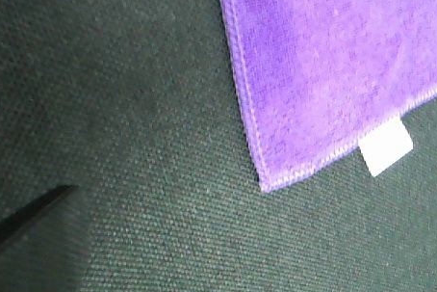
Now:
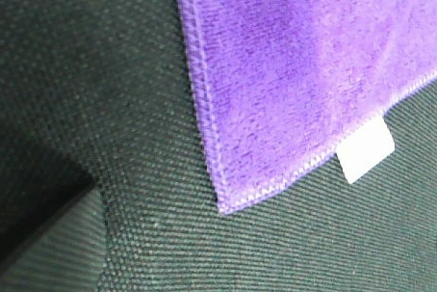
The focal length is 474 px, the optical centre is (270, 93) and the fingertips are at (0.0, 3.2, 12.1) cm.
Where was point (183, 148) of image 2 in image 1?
[229, 134]
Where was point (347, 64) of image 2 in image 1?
[363, 71]
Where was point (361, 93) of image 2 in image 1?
[376, 96]
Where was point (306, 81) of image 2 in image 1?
[328, 85]
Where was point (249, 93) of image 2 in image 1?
[281, 93]
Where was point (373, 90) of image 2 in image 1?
[387, 93]
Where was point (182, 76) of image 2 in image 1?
[228, 78]
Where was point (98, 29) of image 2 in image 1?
[167, 42]
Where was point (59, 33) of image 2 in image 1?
[142, 44]
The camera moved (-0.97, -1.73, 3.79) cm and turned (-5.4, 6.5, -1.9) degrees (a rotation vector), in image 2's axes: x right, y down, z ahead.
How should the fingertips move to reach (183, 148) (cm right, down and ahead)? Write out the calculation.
Same point in image 1: (229, 134)
Lens distortion: small
Corrected for the turn = (229, 134) rotated by (5.4, -6.5, 1.9) degrees = (174, 87)
Shift in y = 87 - 148 = -61 px
Pixels from centre = 87 - 93 = -6 px
Depth = (focal length * move down - pixels from centre * move ahead) / shift = (474 * (-1.73) - (-6) * 3.79) / (-61) = (-820.02 - (-22.74)) / (-61) = -797.28 / (-61) = 13.1 cm
Right of the camera = (x - centre x) * depth / focal length = (183 - 270) * 13.1 / 474 = -2.4 cm
Down from the camera = (y - centre y) * depth / focal length = (148 - 93) * 13.1 / 474 = 1.5 cm
From the fingertips = (right, down, depth) - fingertips = (-2.4, 1.5, 13.1) - (0.0, 3.2, 12.1) = (-2.4, -1.7, 1.0) cm
Between the fingers? no
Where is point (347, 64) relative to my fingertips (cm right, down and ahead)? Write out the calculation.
Same point in image 1: (363, 71)
Lens distortion: small
Corrected for the turn = (363, 71) rotated by (5.4, -6.5, 1.9) degrees = (310, 29)
Shift in x = 310 - 347 = -37 px
Pixels from centre = 310 - 270 = 40 px
Depth = (focal length * move right - pixels from centre * move ahead) / shift = (474 * (-0.97) - 40 * 3.79) / (-37) = (-459.78 - 151.6) / (-37) = -611.38 / (-37) = 16.5 cm
Right of the camera = (x - centre x) * depth / focal length = (347 - 270) * 16.5 / 474 = 2.7 cm
Down from the camera = (y - centre y) * depth / focal length = (64 - 93) * 16.5 / 474 = -1.0 cm
From the fingertips = (right, down, depth) - fingertips = (2.7, -1.0, 16.5) - (0.0, 3.2, 12.1) = (2.7, -4.2, 4.4) cm
Between the fingers? no
